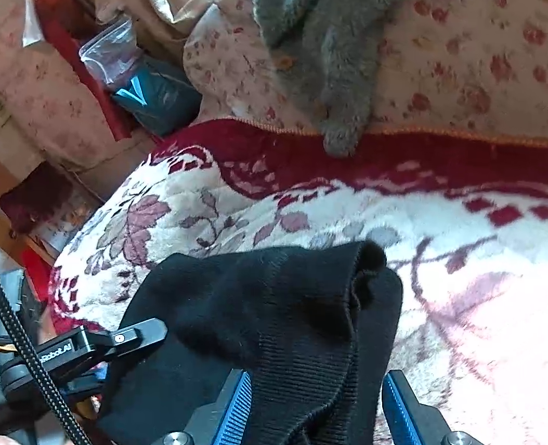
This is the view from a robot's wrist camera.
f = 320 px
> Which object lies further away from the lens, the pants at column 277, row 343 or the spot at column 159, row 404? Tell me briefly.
The farther one is the spot at column 159, row 404.
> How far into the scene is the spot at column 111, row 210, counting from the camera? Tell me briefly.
The depth is 23.2 inches.
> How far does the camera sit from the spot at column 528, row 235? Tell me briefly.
Estimated at 6.6 inches.
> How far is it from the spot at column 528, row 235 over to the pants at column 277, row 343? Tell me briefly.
It comes to 7.1 inches.
